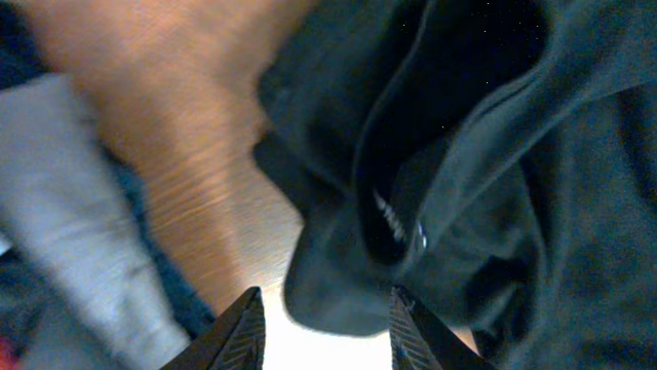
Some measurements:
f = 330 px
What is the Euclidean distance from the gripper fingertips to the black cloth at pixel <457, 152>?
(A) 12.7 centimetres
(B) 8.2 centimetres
(B)
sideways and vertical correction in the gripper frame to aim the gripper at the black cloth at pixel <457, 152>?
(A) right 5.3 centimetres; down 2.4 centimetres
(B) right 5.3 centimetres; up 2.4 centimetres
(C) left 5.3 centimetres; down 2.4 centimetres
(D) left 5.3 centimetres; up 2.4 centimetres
(B)
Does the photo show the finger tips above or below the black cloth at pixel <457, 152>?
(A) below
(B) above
(A)
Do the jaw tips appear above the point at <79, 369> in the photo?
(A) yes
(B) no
(A)
